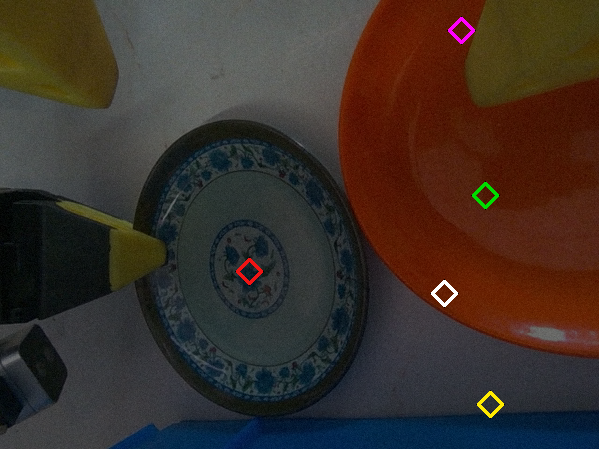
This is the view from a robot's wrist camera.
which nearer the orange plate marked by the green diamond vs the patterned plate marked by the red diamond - the orange plate
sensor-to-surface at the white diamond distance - 136 millimetres
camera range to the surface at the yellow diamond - 145 millimetres
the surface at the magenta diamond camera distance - 132 millimetres
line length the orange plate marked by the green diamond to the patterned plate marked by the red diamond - 120 millimetres
